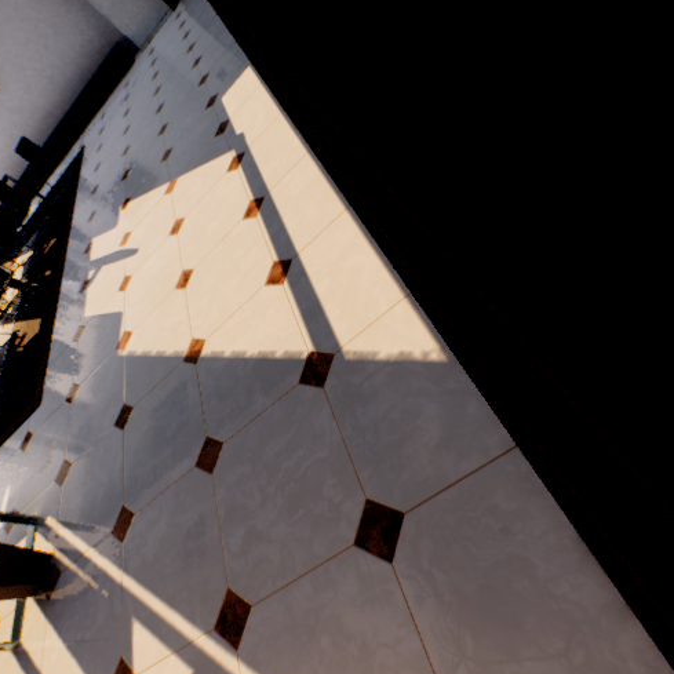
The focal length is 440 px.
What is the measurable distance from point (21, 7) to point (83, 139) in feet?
7.36

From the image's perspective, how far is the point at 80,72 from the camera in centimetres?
835

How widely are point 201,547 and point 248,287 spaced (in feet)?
4.68

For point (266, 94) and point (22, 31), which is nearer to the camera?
point (266, 94)

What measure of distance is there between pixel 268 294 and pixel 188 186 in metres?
2.05

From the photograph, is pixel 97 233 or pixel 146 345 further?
pixel 97 233

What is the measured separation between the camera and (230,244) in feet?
9.81

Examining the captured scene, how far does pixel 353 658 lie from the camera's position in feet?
4.62

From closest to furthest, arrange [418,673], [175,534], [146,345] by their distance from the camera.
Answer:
[418,673] → [175,534] → [146,345]

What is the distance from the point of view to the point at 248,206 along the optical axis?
3.06 meters

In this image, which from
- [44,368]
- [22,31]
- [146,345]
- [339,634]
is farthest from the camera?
[22,31]

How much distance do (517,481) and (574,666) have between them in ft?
1.44

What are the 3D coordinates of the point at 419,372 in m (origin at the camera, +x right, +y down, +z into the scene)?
(0.31, 0.13, 1.69)

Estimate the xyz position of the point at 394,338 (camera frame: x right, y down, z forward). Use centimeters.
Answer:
(23, 0, 183)

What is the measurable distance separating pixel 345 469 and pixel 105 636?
1.60m

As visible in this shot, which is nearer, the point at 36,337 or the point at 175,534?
the point at 175,534

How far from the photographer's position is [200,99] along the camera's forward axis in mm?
4730

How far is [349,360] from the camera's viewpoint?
1.92 meters

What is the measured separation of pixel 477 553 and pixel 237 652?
103cm

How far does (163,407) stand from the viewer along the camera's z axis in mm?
2674

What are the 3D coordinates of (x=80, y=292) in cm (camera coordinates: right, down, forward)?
(-277, -48, 459)

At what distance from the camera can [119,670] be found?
199 centimetres

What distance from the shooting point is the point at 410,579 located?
55.4 inches
